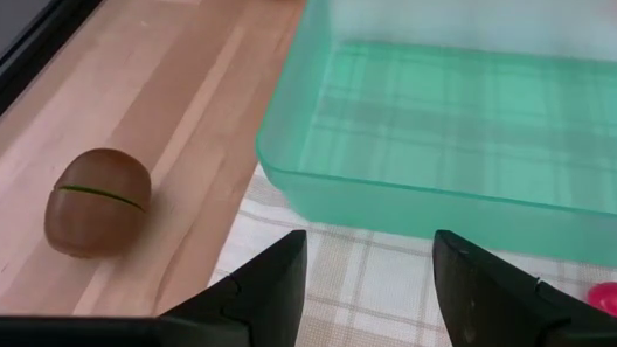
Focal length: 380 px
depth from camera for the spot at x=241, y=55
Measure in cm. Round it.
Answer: approximately 33 cm
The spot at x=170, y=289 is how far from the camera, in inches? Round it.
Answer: approximately 9 in
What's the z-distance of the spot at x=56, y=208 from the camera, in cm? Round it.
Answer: approximately 21 cm
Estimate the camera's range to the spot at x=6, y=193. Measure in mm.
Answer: approximately 269 mm
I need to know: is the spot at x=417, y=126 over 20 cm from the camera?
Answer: yes
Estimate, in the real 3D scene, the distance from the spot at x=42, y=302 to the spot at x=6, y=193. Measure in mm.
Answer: approximately 92 mm
